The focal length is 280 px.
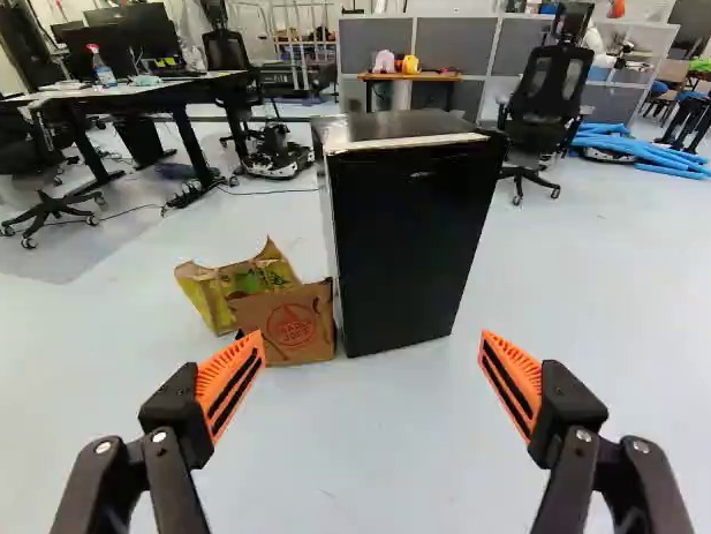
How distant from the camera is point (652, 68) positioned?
8.454 feet

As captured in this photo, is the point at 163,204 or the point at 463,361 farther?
the point at 163,204

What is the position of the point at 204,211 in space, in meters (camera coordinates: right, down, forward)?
(-1.112, -0.406, 2.099)

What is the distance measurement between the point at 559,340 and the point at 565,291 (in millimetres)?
352

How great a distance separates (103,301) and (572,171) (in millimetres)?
3643

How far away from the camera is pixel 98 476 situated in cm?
9.0

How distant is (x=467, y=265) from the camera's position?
2.946 feet

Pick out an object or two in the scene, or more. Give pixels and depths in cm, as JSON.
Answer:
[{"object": "black office chair", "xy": [546, 99], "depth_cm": 177.7}, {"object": "grey partition", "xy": [456, 43], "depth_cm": 278.4}, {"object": "small wood-topped table", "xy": [437, 79], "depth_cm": 260.6}, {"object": "crumpled yellow-green bag", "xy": [207, 294], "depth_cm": 116.4}, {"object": "spray bottle", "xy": [100, 69], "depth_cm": 191.8}, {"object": "desk", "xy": [163, 90], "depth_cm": 169.9}]

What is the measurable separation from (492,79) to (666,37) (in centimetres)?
168.8

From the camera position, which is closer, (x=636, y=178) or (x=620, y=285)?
(x=620, y=285)

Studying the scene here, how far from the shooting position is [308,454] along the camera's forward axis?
2.725 feet

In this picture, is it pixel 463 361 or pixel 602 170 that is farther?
pixel 602 170

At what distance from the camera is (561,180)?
2355mm

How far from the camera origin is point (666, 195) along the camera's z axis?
2106mm

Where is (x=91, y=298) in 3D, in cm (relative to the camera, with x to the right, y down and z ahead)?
(-133.4, 15.9, 142.6)

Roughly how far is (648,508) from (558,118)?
8.083ft

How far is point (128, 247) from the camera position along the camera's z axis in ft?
5.818

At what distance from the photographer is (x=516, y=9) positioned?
2.604 meters
